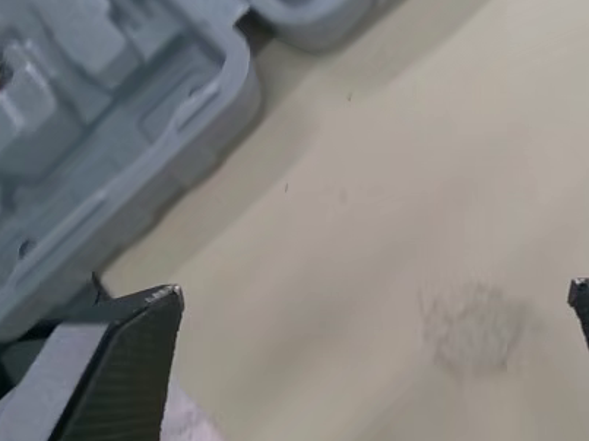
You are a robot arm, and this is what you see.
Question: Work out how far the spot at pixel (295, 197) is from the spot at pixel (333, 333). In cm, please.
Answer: 4.0 cm

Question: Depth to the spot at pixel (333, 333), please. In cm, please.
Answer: 15.2 cm

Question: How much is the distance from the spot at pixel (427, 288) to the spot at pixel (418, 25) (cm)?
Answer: 7.7 cm

